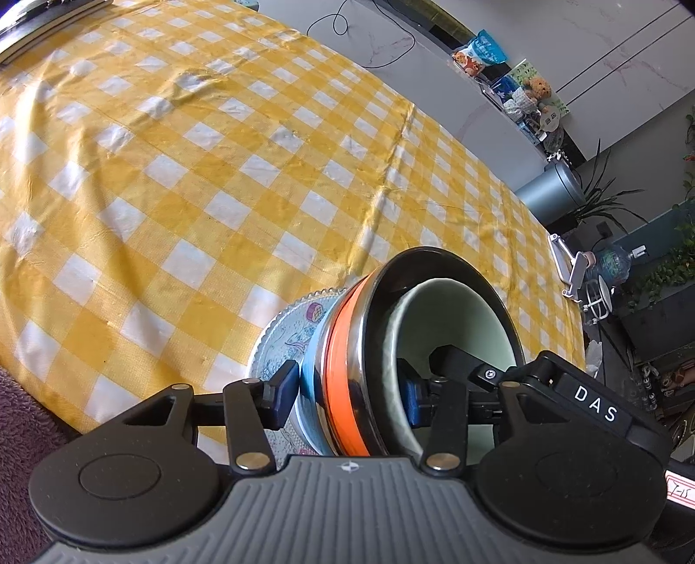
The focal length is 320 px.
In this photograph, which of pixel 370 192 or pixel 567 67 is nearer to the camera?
pixel 370 192

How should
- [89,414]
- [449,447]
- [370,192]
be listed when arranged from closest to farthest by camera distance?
1. [449,447]
2. [89,414]
3. [370,192]

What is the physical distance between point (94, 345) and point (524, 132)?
1.76m

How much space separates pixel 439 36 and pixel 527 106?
1.837ft

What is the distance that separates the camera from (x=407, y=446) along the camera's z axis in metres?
0.10

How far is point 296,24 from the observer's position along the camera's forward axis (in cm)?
108.0

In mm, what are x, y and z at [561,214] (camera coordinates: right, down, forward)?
(1048, -370, 1316)

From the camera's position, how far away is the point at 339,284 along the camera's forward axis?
25.2 centimetres

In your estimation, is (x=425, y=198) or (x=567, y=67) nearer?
(x=425, y=198)

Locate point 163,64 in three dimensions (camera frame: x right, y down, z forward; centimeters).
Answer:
(-19.5, -23.9, 23.9)

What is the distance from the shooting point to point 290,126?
295mm

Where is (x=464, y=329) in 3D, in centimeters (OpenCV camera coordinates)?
(6.2, 2.2, 16.5)

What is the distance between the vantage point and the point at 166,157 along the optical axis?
212 millimetres

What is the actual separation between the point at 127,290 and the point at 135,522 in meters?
0.17

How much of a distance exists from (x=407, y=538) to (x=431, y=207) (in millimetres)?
365

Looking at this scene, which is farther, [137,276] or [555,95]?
[555,95]

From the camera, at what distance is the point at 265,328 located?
194 mm

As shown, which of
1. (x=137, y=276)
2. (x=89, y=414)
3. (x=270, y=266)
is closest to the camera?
(x=89, y=414)

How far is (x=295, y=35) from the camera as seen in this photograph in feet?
1.27

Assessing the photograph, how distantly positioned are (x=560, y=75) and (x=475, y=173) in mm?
1398

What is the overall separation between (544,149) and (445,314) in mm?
1741

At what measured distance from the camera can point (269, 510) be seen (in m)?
0.04

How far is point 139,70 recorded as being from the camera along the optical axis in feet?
0.72
